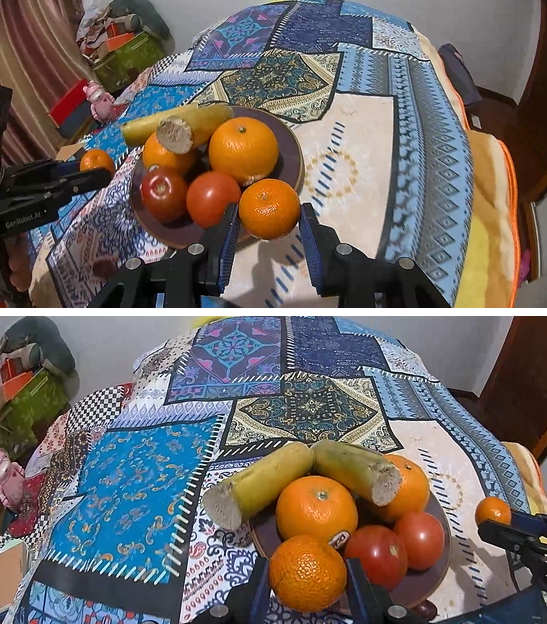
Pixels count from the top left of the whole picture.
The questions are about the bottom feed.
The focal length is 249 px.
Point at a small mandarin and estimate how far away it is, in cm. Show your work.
Position in the image: (308, 573)
Edge pixels: (276, 548), (336, 601)
Size in the image = sqrt((336 - 276)**2 + (601 - 548)**2) = 80 px
True size ~ 3.7 cm
Depth = focal length * true size / size in the image = 249 * 3.7 / 80 = 11.5 cm
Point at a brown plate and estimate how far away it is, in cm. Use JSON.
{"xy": [441, 564], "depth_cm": 19.7}
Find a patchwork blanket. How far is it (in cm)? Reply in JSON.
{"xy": [139, 483], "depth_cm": 23.1}
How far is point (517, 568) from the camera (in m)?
0.21
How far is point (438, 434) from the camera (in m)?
0.33
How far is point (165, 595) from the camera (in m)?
0.16
